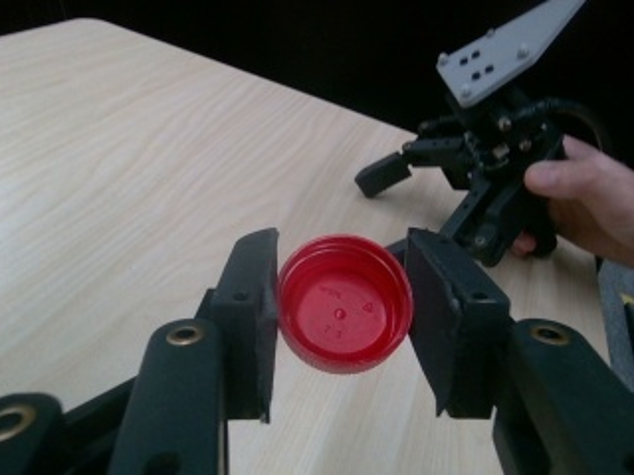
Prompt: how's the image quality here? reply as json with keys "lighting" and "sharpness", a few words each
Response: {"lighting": "dim indoor light, very dark background", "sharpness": "a bit soft and grainy"}

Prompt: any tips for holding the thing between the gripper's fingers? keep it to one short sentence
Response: grip it gently by opposite sides of its rim so it doesn't bend or slip out.

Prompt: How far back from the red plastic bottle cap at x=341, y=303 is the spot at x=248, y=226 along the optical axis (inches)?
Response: 7.8 inches

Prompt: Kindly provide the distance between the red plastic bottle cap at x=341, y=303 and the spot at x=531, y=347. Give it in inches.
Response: 1.6 inches

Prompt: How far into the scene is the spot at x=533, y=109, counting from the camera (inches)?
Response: 9.2 inches

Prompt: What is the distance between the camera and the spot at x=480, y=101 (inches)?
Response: 9.5 inches

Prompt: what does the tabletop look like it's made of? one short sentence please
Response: it looks like pale wood or a wood-grain laminate.

